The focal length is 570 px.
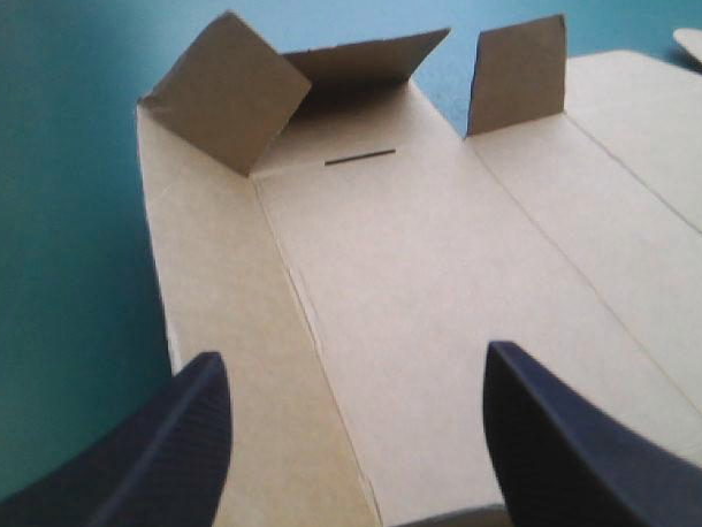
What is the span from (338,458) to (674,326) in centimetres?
21.7

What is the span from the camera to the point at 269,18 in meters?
0.617

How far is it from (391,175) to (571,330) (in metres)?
0.174

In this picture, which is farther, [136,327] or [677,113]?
[677,113]

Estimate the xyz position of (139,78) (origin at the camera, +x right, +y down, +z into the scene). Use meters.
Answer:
(-0.194, -0.170, 0.520)

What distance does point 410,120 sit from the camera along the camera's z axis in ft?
1.600

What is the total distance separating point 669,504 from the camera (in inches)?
2.53

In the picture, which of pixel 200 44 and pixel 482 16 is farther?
pixel 482 16

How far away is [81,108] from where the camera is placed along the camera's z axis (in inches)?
19.06

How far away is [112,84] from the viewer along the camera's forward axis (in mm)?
512

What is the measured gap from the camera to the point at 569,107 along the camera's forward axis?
1.661 ft

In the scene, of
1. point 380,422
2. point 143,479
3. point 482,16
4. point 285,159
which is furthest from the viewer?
point 482,16

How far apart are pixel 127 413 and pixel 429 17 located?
1.727 feet

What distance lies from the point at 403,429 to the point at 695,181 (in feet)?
1.029

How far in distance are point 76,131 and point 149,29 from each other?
19.0cm

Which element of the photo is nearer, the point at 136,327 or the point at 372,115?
the point at 136,327

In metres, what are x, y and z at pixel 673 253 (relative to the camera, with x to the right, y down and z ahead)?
(0.215, -0.007, 0.383)

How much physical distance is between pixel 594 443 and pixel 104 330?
0.305 meters

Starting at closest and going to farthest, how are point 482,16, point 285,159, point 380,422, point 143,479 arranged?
point 143,479 < point 380,422 < point 285,159 < point 482,16

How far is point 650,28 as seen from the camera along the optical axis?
2.040 feet

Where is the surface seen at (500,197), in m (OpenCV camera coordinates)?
(0.110, -0.049, 0.419)

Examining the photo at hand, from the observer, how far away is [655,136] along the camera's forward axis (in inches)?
18.81

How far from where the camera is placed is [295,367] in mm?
296
